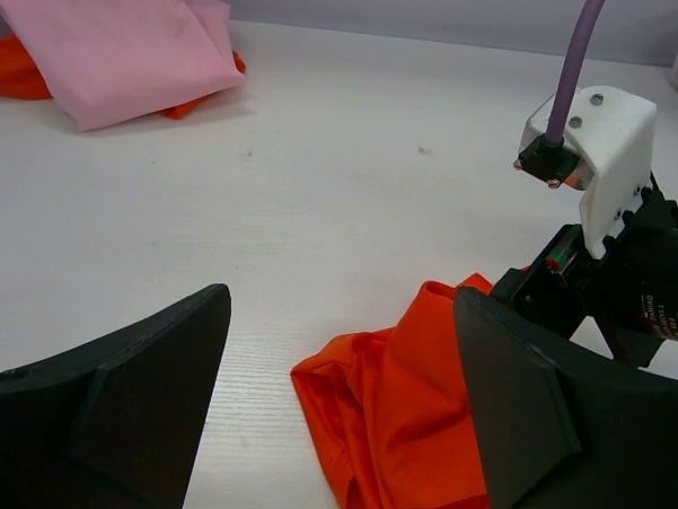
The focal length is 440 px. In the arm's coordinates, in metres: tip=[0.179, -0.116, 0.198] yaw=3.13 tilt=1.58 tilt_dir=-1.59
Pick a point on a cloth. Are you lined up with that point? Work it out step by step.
Cloth: pixel (381, 395)
Spot straight below the gripper: (310, 449)
Offset right in the picture ≈ 0.044 m
Offset up in the picture ≈ 0.026 m
Picture right, in the arm's axes = (cos(yaw), sin(yaw)) = (cos(3.13), sin(3.13)) = (-1.000, 0.012)
Picture up, in the arm's axes = (-sin(yaw), cos(yaw)) = (-0.012, -1.000)
Move = offset right * picture right + offset up * picture up = 0.044 * (-1.000, 0.012) + 0.026 * (-0.012, -1.000) = (-0.044, -0.025) m
New position = tip + move = (0.179, -0.116) + (-0.044, -0.025) = (0.135, -0.141) m
Length of the move = sqrt((-0.044)^2 + (-0.025)^2) = 0.051 m
Lined up (within 0.02 m)? 0.051 >= 0.02, so no
